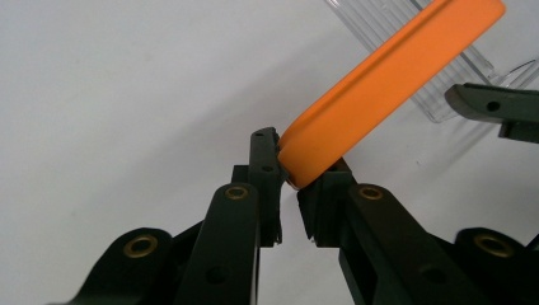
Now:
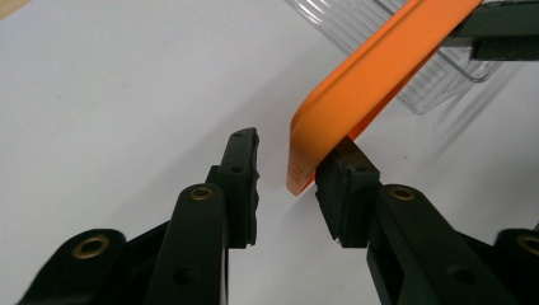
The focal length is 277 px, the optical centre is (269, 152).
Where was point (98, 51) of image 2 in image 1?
[121, 19]
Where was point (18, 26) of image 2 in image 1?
out of view
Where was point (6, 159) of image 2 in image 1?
[18, 120]
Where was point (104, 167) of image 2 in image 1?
[119, 139]
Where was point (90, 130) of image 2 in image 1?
[107, 100]
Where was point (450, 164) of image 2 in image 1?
[459, 174]
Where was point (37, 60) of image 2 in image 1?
[56, 20]
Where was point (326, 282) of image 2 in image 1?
[329, 275]
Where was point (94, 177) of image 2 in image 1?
[108, 148]
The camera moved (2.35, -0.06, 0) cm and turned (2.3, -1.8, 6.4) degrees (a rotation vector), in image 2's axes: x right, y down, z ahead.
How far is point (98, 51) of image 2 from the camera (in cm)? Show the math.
Match in image 1: (121, 19)
Lens distortion: small
Without the rotation = (121, 19) rotated by (-2.3, 1.8, -6.4) degrees = (122, 51)
Shift in x = 122 - 98 = 24 px
Pixels from centre = 122 - 269 = -147 px
Depth = (focal length × move right - pixels from centre × move ahead) / shift = (277 × 2.35 - (-147) × 0) / 24 = (650.95 - 0) / 24 = 650.95 / 24 = 27.1 cm
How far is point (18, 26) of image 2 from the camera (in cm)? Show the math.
Match in image 1: out of view, so can't triangulate
Depth ≈ 28.0 cm
